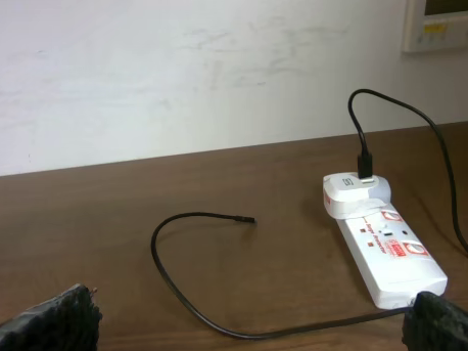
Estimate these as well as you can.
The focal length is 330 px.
Input: State the distance between the gripper fingertips and the white adapter located at x=402, y=271.
Output: About 24.0cm from the white adapter located at x=402, y=271.
